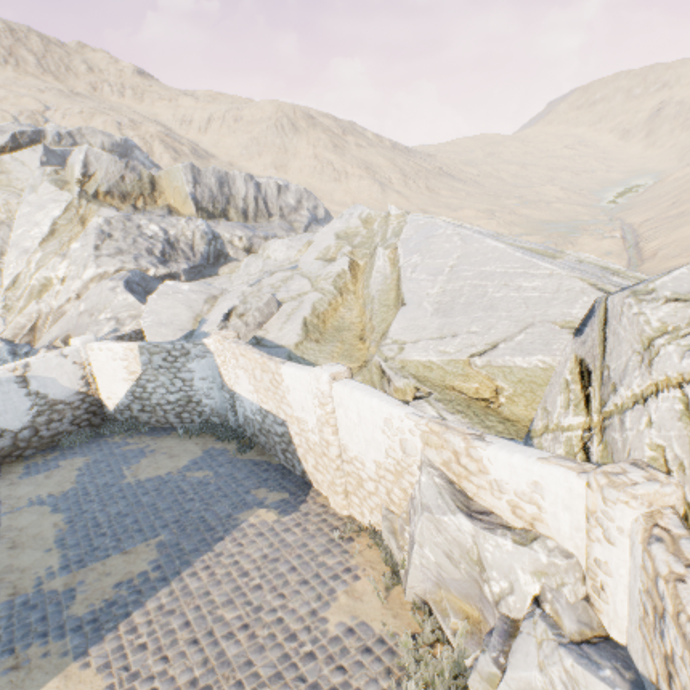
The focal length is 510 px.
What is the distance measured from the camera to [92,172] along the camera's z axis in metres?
35.6

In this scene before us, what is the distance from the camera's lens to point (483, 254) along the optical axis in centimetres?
1473

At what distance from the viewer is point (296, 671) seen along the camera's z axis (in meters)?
7.27

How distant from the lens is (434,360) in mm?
11658

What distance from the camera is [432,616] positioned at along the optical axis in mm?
7594

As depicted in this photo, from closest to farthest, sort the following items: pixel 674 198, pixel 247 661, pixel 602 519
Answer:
pixel 602 519 → pixel 247 661 → pixel 674 198

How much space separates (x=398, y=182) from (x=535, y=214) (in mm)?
20786

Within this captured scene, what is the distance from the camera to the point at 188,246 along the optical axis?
105 ft

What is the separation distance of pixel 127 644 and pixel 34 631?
76.6 inches

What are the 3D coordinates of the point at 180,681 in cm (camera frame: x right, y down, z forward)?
(-240, 494, 743)

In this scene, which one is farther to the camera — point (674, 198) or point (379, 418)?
point (674, 198)

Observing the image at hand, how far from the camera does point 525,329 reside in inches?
429

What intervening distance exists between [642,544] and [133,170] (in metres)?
39.6

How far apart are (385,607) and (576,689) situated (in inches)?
154

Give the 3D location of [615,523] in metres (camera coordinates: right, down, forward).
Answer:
(2.78, 1.84, 5.04)

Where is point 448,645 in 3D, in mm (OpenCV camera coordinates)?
(1492, 4316, 7069)

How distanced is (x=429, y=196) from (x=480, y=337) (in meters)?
68.4

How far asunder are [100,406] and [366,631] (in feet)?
46.8

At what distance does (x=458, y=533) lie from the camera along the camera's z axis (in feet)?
22.9

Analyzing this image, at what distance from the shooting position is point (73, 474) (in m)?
15.2

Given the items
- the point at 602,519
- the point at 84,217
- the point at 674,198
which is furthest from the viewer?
the point at 674,198

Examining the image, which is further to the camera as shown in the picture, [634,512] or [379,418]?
[379,418]

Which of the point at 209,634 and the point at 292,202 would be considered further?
the point at 292,202
